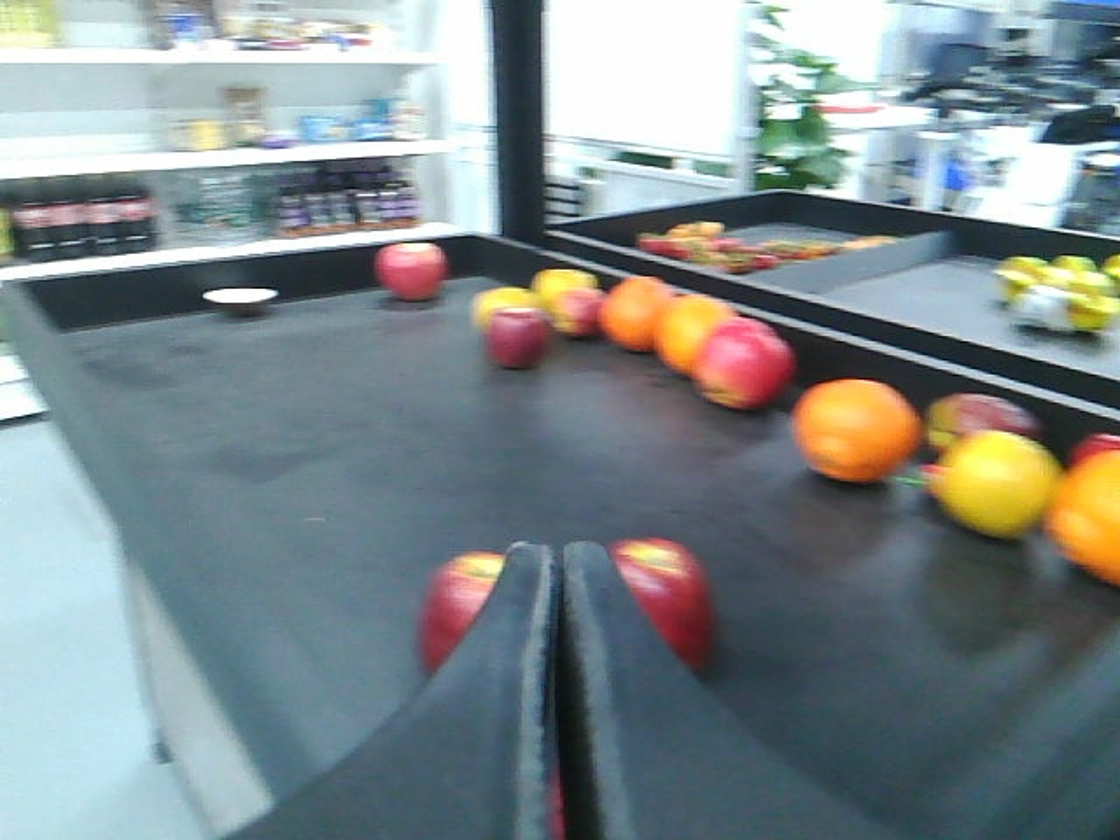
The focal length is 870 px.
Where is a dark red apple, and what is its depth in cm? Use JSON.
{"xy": [461, 587], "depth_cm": 48.8}
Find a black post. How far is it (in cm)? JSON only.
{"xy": [522, 74], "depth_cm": 137.4}
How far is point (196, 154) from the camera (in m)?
2.691
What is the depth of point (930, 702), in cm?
51.4
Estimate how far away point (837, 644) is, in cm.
56.4
